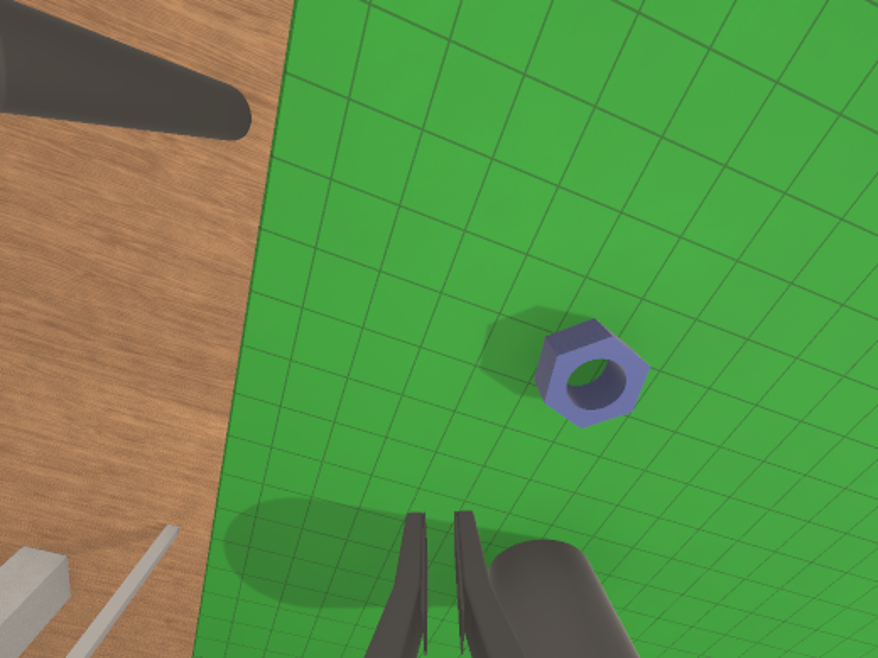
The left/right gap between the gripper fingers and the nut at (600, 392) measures seventy-three millimetres to the right.
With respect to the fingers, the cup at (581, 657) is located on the right.
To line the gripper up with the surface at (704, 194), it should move one hundred two millimetres to the right and eighty-six millimetres up.
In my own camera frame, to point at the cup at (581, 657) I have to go down.
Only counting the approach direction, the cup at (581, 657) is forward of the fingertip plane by nine millimetres.
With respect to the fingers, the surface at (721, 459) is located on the right.
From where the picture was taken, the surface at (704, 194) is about one hundred forty-seven millimetres away.
